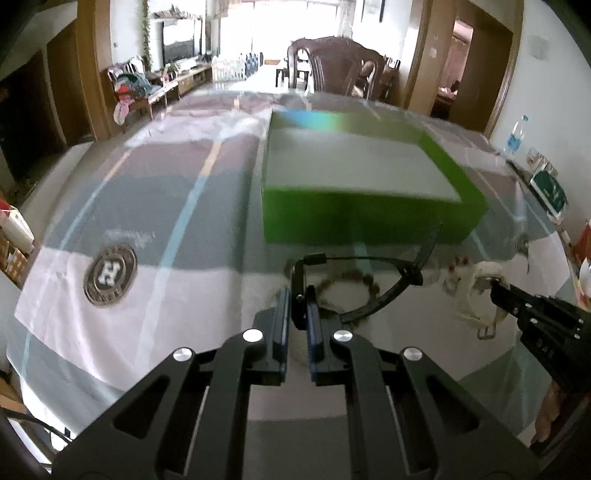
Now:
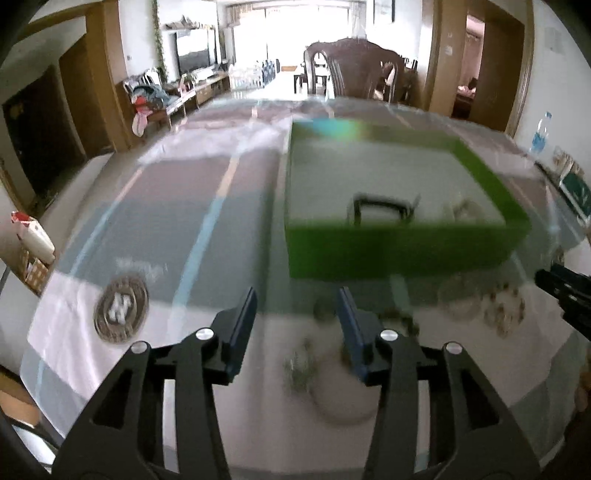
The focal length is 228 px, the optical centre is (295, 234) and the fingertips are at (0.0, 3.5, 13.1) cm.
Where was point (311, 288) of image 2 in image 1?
[282, 251]
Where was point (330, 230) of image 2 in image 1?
[301, 196]
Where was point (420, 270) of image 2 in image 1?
[382, 239]
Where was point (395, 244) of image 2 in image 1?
[359, 214]
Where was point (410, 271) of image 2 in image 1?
[373, 240]
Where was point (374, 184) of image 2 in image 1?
[344, 168]
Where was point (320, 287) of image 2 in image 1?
[290, 250]
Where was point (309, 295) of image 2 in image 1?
[281, 257]
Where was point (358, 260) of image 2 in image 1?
[324, 226]
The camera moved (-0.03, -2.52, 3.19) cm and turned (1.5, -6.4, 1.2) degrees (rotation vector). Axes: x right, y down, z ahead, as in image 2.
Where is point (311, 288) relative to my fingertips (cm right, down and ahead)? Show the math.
Match in image 1: (282, 251)
Lens distortion: small
Corrected for the turn = (282, 251) rotated by (-1.5, 6.4, -1.2) degrees = (308, 257)
Parallax in y = 257 - 288 = -31 px
Pixels from centre = 257 - 234 = 23 px
Depth = (focal length * move down - pixels from centre * move ahead) / parallax = (228 * (-2.52) - 23 * 3.19) / (-31) = (-574.56 - 73.37) / (-31) = -647.93 / (-31) = 20.9 cm
Right of the camera ≈ 1.5 cm
Down from the camera ≈ 5.1 cm
From the fingertips = (right, down, depth) - fingertips = (1.5, 5.1, 20.9) - (0.0, 3.5, 13.1) = (1.5, 1.6, 7.8) cm
Would closing now pinch that exact spot? no
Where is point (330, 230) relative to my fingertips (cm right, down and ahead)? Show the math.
Match in image 1: (301, 196)
Lens distortion: small
Corrected for the turn = (301, 196) rotated by (-1.5, 6.4, -1.2) degrees = (326, 201)
Parallax in y = 201 - 230 = -29 px
Pixels from centre = 201 - 234 = -33 px
Depth = (focal length * move down - pixels from centre * move ahead) / parallax = (228 * (-2.52) - (-33) * 3.19) / (-29) = (-574.56 - (-105.27)) / (-29) = -469.29 / (-29) = 16.2 cm
Right of the camera = (x - centre x) * depth / focal length = (330 - 295) * 16.2 / 228 = 2.5 cm
Down from the camera = (y - centre y) * depth / focal length = (230 - 234) * 16.2 / 228 = -0.3 cm
From the fingertips = (right, down, depth) - fingertips = (2.5, -0.3, 16.2) - (0.0, 3.5, 13.1) = (2.5, -3.8, 3.1) cm
Would closing now pinch that exact spot? no
